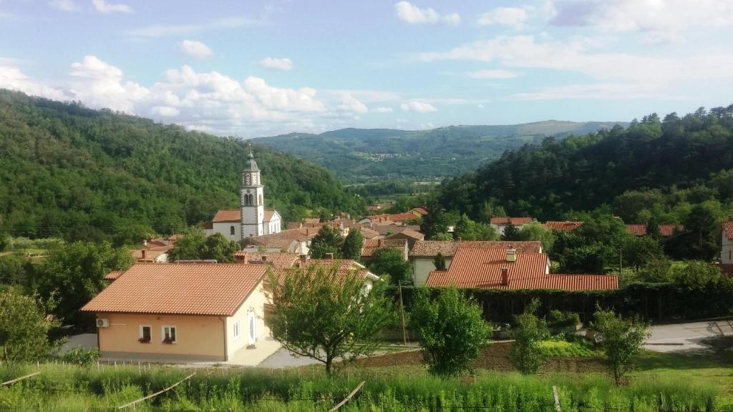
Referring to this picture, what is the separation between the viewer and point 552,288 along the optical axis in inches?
1017

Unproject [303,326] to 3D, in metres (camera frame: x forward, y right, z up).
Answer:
(15.45, -1.64, -3.12)

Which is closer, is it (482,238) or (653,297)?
(653,297)

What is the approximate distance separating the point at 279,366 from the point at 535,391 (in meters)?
10.2

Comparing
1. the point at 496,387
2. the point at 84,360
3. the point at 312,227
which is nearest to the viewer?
the point at 496,387

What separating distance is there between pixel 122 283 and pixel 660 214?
175 feet

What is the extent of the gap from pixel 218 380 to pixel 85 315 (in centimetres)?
1488

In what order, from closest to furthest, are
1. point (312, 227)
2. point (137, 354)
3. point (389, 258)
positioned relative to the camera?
point (137, 354) → point (389, 258) → point (312, 227)

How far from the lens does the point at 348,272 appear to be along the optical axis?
53.6 feet

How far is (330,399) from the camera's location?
1362 centimetres

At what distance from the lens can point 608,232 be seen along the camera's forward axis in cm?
4575

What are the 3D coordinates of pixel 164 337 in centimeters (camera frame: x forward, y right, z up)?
(2212, -748, -487)

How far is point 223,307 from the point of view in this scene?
21.7 meters

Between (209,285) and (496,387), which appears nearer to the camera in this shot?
(496,387)

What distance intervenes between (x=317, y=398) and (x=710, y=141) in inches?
2908

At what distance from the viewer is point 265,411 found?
517 inches

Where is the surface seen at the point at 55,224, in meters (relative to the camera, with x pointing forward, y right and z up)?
(78.75, -41.08, -2.41)

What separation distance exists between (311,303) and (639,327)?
867cm

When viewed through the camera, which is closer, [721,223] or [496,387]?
[496,387]

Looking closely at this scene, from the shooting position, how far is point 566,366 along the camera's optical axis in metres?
19.5

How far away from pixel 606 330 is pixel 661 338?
9050 millimetres

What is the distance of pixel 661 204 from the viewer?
2511 inches

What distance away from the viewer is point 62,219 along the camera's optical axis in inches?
3113
